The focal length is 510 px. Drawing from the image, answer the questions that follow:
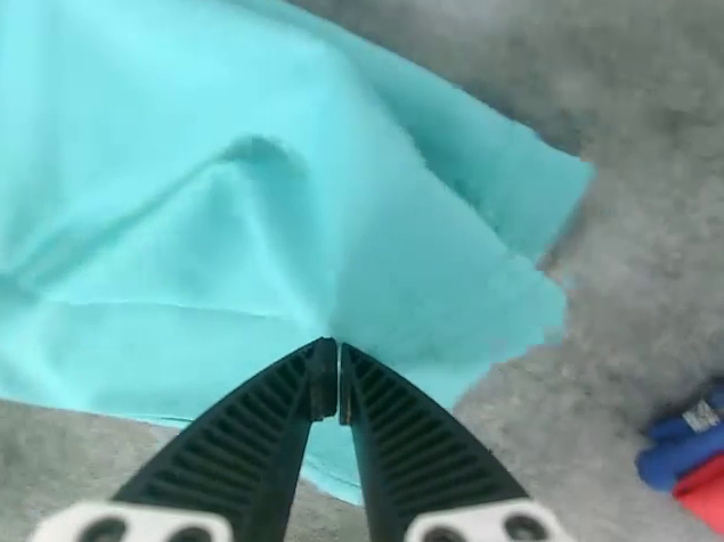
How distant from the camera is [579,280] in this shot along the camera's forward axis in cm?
18.0

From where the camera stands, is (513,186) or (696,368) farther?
(696,368)

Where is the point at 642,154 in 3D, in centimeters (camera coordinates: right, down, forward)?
(8.6, -3.6, 15.7)

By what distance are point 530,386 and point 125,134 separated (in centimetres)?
17.0

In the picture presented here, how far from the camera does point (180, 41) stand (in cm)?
13.3

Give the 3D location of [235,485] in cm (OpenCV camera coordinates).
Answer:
(-2.1, 3.5, 8.5)

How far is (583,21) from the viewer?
0.140 metres

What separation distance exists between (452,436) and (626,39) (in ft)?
0.394

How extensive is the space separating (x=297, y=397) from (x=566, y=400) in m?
0.143

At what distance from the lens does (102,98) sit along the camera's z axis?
144 mm

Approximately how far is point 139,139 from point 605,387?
19.0 cm

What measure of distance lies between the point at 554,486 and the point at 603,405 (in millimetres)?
52

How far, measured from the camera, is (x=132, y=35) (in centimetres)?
13.3

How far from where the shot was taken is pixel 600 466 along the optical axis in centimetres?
22.7

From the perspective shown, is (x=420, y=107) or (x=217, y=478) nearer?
(x=217, y=478)

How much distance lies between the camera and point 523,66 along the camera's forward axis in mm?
147

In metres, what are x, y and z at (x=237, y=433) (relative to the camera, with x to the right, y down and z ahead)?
(-0.023, 0.030, 0.096)

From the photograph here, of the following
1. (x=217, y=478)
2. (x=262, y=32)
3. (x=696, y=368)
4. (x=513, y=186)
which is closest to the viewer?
(x=217, y=478)

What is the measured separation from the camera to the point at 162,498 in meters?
0.079

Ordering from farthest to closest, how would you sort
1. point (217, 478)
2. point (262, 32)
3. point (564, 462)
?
point (564, 462), point (262, 32), point (217, 478)

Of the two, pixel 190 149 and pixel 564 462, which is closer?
pixel 190 149

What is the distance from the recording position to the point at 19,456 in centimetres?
24.0

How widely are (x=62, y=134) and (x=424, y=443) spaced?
0.132m
